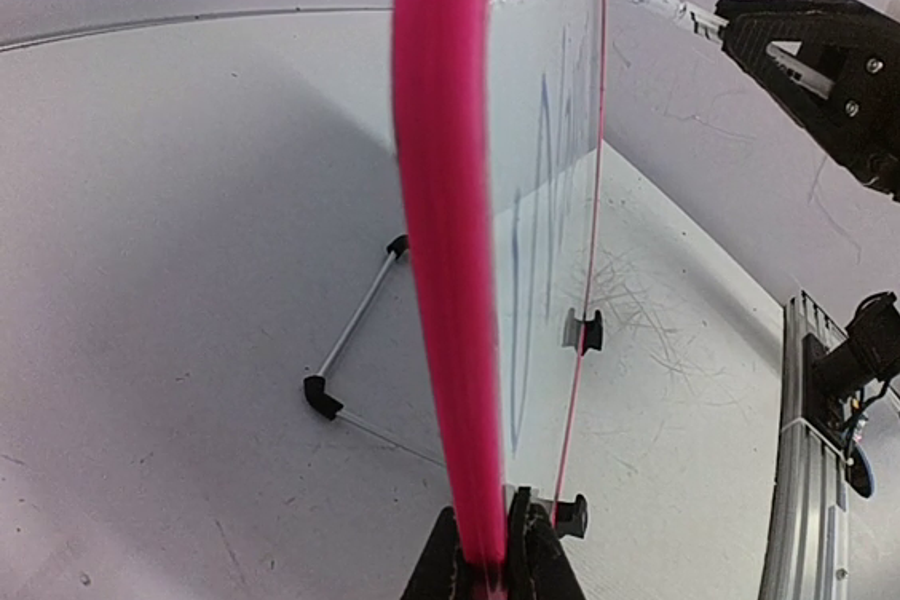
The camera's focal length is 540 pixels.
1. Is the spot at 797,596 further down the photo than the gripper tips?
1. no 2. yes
2.
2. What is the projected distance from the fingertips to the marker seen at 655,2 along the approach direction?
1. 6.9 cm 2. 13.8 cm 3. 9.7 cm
2.
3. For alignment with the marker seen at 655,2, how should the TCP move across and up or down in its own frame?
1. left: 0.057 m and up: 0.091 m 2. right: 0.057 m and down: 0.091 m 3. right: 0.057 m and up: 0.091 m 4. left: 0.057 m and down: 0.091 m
3.
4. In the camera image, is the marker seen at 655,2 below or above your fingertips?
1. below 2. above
2.
